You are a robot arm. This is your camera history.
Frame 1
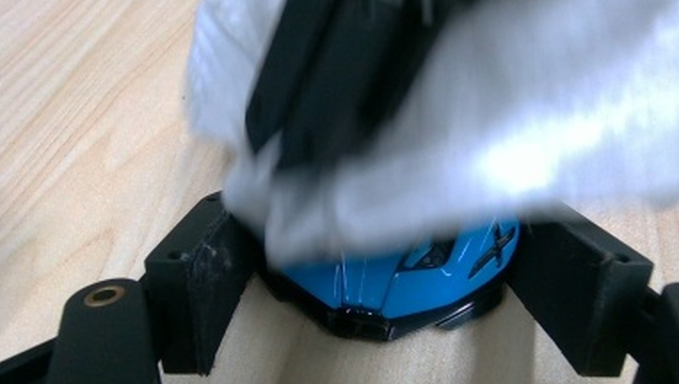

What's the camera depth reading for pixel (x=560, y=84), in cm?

6.8 centimeters

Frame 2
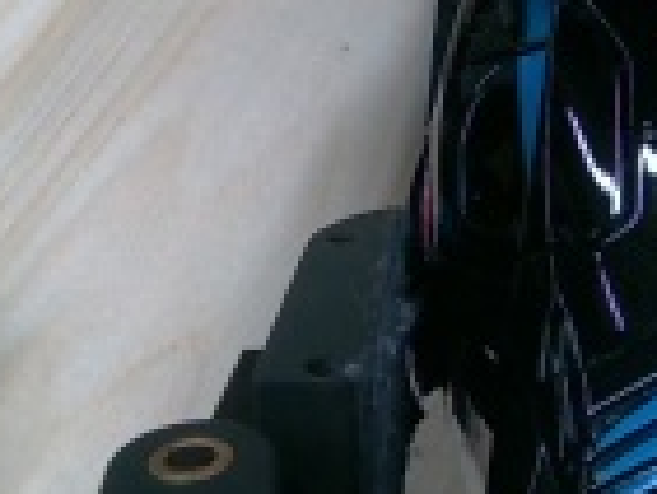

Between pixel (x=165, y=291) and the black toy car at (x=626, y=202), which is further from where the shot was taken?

Pixel (x=165, y=291)

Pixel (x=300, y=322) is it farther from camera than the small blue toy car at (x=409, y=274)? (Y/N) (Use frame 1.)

Y

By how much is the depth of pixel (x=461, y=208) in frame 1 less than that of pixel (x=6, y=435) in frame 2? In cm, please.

8.1 centimeters

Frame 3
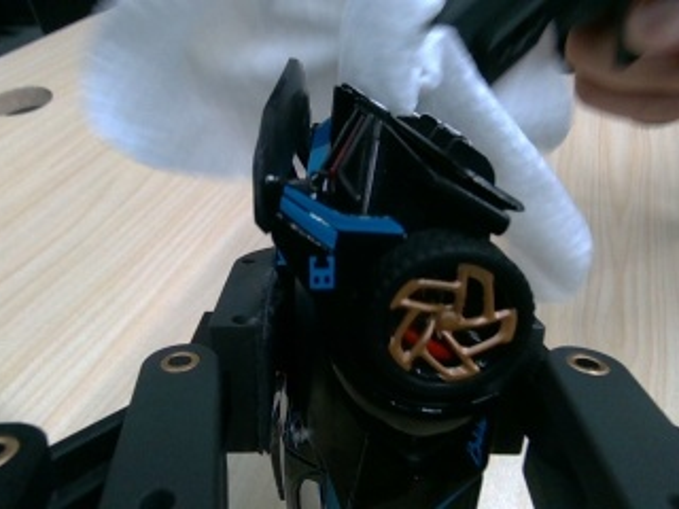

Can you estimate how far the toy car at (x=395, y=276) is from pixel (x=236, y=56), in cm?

6.6 centimeters

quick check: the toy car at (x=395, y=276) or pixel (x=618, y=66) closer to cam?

The toy car at (x=395, y=276)

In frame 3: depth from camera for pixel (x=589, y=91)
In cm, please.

17.3 centimeters

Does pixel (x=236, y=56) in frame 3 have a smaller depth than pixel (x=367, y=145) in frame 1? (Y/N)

N

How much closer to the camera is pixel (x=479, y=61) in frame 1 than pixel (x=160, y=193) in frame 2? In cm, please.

9.3 centimeters

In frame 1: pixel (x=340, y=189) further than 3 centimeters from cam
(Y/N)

Y

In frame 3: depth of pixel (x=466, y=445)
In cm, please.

7.6 centimeters

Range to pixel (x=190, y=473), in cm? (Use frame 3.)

5.0 centimeters

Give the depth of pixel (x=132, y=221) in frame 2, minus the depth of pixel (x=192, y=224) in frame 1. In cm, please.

8.7 centimeters

